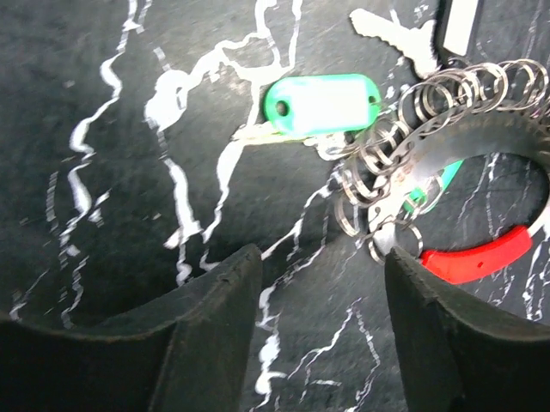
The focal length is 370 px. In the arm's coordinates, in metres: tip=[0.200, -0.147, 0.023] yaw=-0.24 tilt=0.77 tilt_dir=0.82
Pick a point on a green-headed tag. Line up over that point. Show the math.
Green-headed tag: at (316, 105)
Going straight down, the gripper lands at: (309, 244)
Error right in the image ≈ 0.000 m
Error up in the image ≈ 0.058 m
Image right, in the arm's axes = (cos(yaw), sin(yaw)) = (cos(-0.24), sin(-0.24)) = (0.971, -0.238)
Image up, in the arm's axes = (-sin(yaw), cos(yaw)) = (0.238, 0.971)
Move = error right × image right + error up × image up = 0.000 × (0.971, -0.238) + 0.058 × (0.238, 0.971) = (0.014, 0.056) m
Target = tip + move = (0.200, -0.147) + (0.014, 0.056) = (0.214, -0.091) m
Length of the move = √(0.014² + 0.056²) = 0.058 m
Lined up before moving (within 0.02 m)? 0.058 ≥ 0.02, so no
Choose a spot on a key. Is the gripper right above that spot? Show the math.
Key: at (410, 40)
Going straight down, the gripper lands at: (309, 244)
Error right in the image ≈ 0.047 m
Error up in the image ≈ 0.086 m
Image right, in the arm's axes = (cos(yaw), sin(yaw)) = (cos(-0.24), sin(-0.24)) = (0.971, -0.238)
Image up, in the arm's axes = (-sin(yaw), cos(yaw)) = (0.238, 0.971)
Move = error right × image right + error up × image up = 0.047 × (0.971, -0.238) + 0.086 × (0.238, 0.971) = (0.066, 0.072) m
Target = tip + move = (0.200, -0.147) + (0.066, 0.072) = (0.266, -0.075) m
Length of the move = √(0.066² + 0.072²) = 0.098 m
Lined up (within 0.02 m)? 0.098 ≥ 0.02, so no
